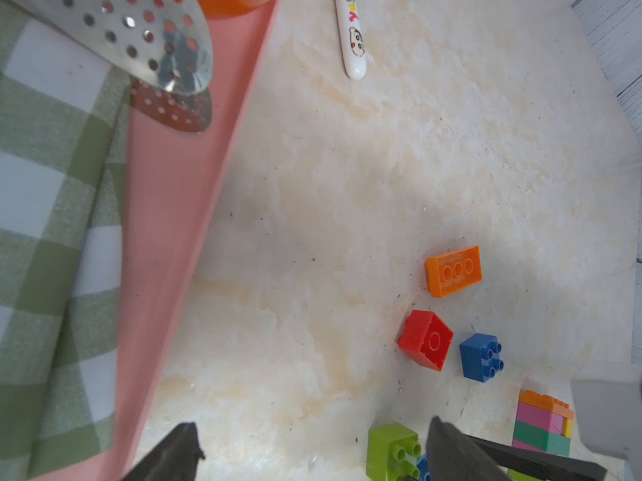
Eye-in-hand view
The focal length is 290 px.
Left/right direction to push the lime square plastic brick located at (394,448) to the orange long brick located at (541,400): right.
toward the orange long brick located at (541,400), the camera-relative depth direction for the lime square plastic brick located at (394,448): farther
The displacement taking the lime square plastic brick located at (394,448) to the blue brick located at (482,363), expressed in the camera's left/right, up/down and forward/back, is 0.10 m to the right, 0.03 m up and 0.06 m forward.
